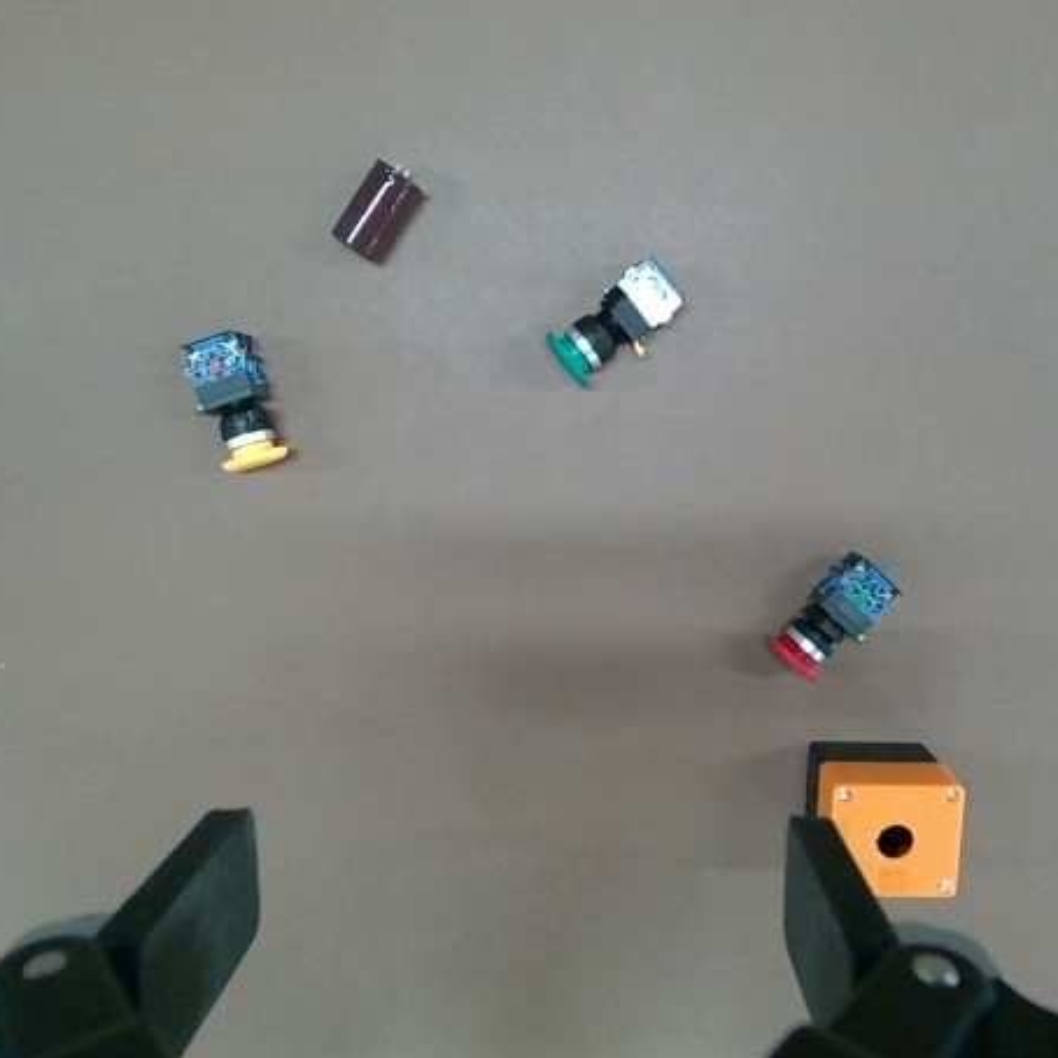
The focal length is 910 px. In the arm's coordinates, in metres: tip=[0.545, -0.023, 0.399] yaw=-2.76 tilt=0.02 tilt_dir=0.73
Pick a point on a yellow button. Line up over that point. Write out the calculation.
Yellow button: pixel (227, 401)
Where the gripper would land: (576, 524)
Gap right in the image ≈ -0.202 m
Gap up in the image ≈ 0.079 m
Image right, in the arm's axes = (cos(yaw), sin(yaw)) = (cos(-2.76), sin(-2.76)) = (-0.928, -0.372)
Image up, in the arm's axes = (-sin(yaw), cos(yaw)) = (0.372, -0.928)
Move = gap right × image right + gap up × image up = -0.202 × (-0.928, -0.372) + 0.079 × (0.372, -0.928) = (0.217, 0.002) m
Target = tip + move = (0.545, -0.023) + (0.217, 0.002) = (0.762, -0.021) m
Length of the move = √(0.217² + 0.002²) = 0.217 m
Lined up already (within 0.02 m)? 0.217 ≥ 0.02, so no
